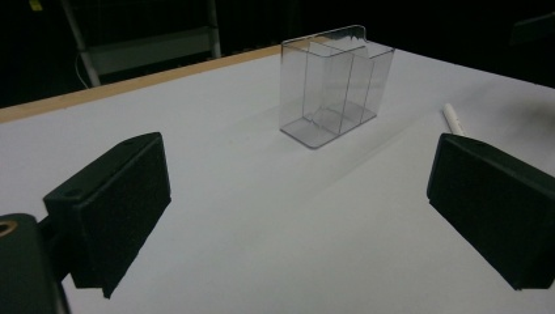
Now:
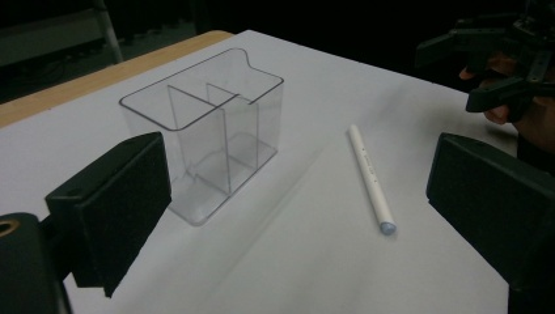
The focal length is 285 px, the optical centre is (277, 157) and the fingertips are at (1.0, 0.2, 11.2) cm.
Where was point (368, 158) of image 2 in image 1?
[461, 126]
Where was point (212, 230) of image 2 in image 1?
[324, 154]
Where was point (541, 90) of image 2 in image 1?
out of view
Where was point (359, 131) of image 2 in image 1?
[453, 108]
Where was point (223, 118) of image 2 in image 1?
[351, 61]
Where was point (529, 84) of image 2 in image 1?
out of view
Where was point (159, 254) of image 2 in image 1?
[283, 161]
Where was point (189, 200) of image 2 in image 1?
[306, 133]
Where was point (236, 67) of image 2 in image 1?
[355, 39]
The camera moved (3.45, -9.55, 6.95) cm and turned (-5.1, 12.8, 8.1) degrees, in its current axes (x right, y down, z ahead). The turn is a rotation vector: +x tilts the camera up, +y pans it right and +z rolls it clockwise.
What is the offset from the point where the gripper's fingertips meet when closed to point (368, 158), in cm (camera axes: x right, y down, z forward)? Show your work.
In image 1: (461, 126)
Lens distortion: small
Corrected for the turn = (461, 126) rotated by (5.1, -12.8, -8.1) degrees = (376, 85)
Shift in y = 85 - 158 = -73 px
Pixels from centre = 85 - 157 = -72 px
Depth = (focal length * move down - pixels from centre * move ahead) / shift = (285 * (-9.55) - (-72) * 6.95) / (-73) = (-2721.75 - (-500.4)) / (-73) = -2221.35 / (-73) = 30.4 cm
Right of the camera = (x - centre x) * depth / focal length = (368 - 277) * 30.4 / 285 = 9.7 cm
Down from the camera = (y - centre y) * depth / focal length = (158 - 157) * 30.4 / 285 = 0.1 cm
From the fingertips = (right, down, depth) - fingertips = (9.7, 0.1, 30.4) - (1.0, 0.2, 11.2) = (8.7, -0.1, 19.2) cm
Would the fingertips close on that exact spot? no
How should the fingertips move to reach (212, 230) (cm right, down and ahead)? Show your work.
In image 1: (324, 154)
Lens distortion: small
Corrected for the turn = (324, 154) rotated by (5.1, -12.8, -8.1) degrees = (257, 127)
Shift in y = 127 - 230 = -103 px
Pixels from centre = 127 - 157 = -30 px
Depth = (focal length * move down - pixels from centre * move ahead) / shift = (285 * (-9.55) - (-30) * 6.95) / (-103) = (-2721.75 - (-208.5)) / (-103) = -2513.25 / (-103) = 24.4 cm
Right of the camera = (x - centre x) * depth / focal length = (212 - 277) * 24.4 / 285 = -5.6 cm
Down from the camera = (y - centre y) * depth / focal length = (230 - 157) * 24.4 / 285 = 6.2 cm
From the fingertips = (right, down, depth) - fingertips = (-5.6, 6.2, 24.4) - (1.0, 0.2, 11.2) = (-6.6, 6.0, 13.2) cm
Would the fingertips close on that exact spot? no
